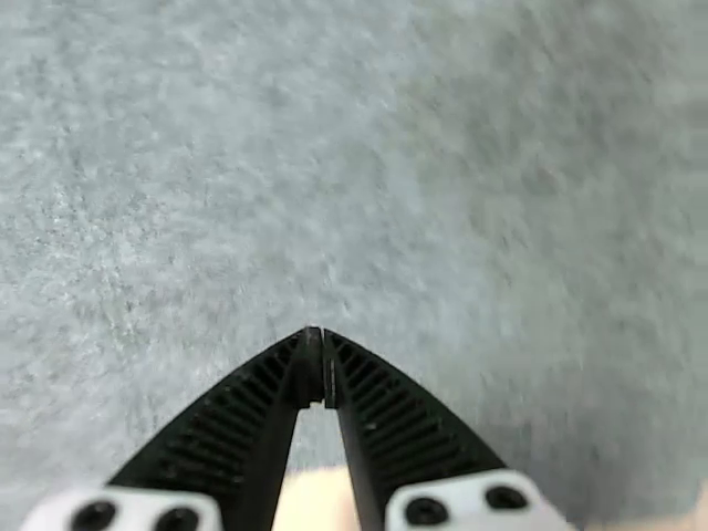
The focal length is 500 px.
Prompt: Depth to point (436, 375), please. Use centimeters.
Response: Approx. 22.8 centimeters.

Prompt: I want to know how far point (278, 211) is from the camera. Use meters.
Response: Approx. 0.220 meters.

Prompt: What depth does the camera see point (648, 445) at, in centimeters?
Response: Approx. 22.7 centimeters.

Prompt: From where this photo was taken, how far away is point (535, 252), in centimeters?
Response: Approx. 21.7 centimeters.

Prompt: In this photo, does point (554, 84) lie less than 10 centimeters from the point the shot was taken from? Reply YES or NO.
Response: NO.

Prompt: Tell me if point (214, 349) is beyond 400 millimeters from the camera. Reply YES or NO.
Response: NO.

